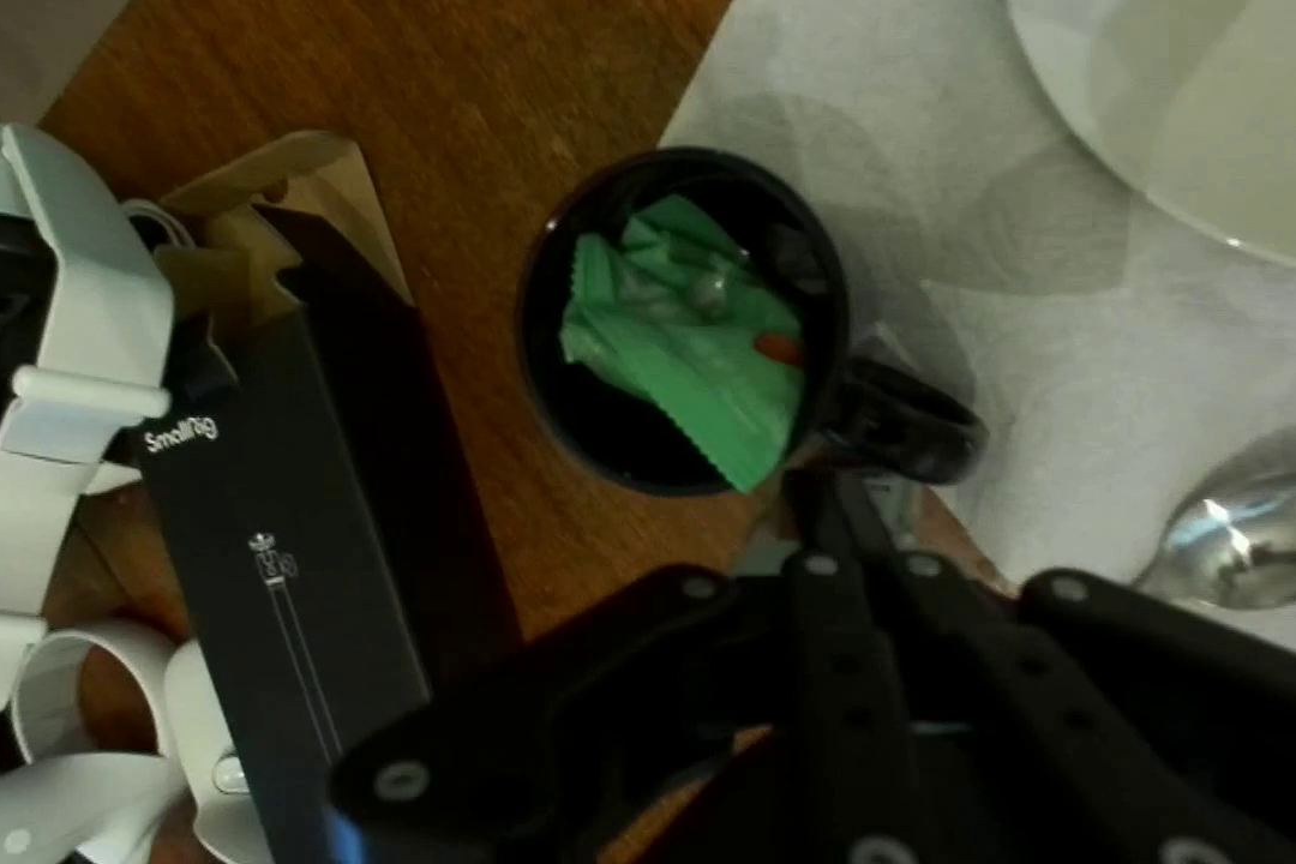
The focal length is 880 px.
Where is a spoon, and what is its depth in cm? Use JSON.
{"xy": [1279, 535], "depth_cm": 23.8}
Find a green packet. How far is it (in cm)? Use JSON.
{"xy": [682, 355], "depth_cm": 21.4}
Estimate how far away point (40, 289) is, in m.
0.272
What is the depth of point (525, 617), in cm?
33.9
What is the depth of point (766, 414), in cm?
20.8
